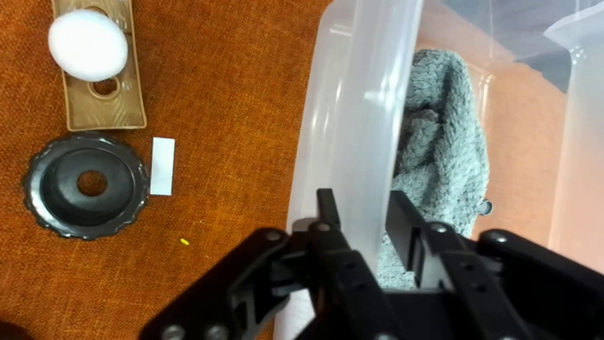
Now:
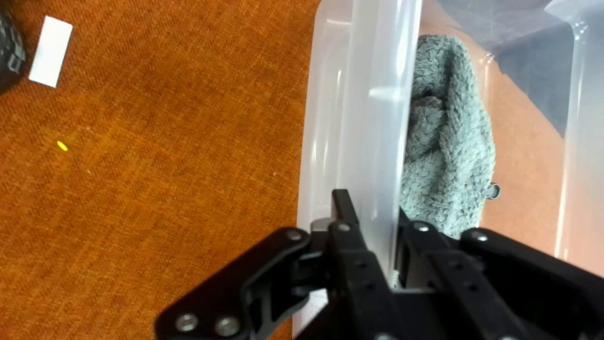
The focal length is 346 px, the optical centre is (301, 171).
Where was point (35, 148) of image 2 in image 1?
[164, 249]
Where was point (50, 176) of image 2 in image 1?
[179, 268]
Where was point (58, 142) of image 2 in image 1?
[181, 239]
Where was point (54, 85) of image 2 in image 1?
[169, 193]
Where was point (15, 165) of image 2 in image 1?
[152, 266]
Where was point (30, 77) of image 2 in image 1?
[151, 192]
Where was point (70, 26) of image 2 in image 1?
[172, 140]
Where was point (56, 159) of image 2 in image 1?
[181, 253]
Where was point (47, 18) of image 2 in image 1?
[154, 138]
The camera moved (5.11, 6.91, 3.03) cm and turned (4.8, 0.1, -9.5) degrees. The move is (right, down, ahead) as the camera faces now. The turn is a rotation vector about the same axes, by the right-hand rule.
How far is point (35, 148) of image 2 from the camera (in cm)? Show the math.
In image 1: (164, 249)
Lens distortion: small
With the camera's turn undone = (164, 249) rotated by (-4.8, -0.1, 9.5) degrees = (147, 256)
Shift in x = 147 - 35 = 112 px
Pixels from centre = 147 - 301 = -154 px
Depth = (focal length * move right - pixels from centre * move ahead) / shift = (346 * 5.11 - (-154) * 3.03) / 112 = (1768.06 - (-466.62)) / 112 = 2234.68 / 112 = 20.0 cm
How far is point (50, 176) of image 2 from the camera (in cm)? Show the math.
In image 1: (179, 268)
Lens distortion: small
With the camera's turn undone = (179, 268) rotated by (-4.8, -0.1, 9.5) degrees = (158, 278)
Shift in x = 158 - 50 = 108 px
Pixels from centre = 158 - 301 = -143 px
Depth = (focal length * move right - pixels from centre * move ahead) / shift = (346 * 5.11 - (-143) * 3.03) / 108 = (1768.06 - (-433.29)) / 108 = 2201.35 / 108 = 20.4 cm
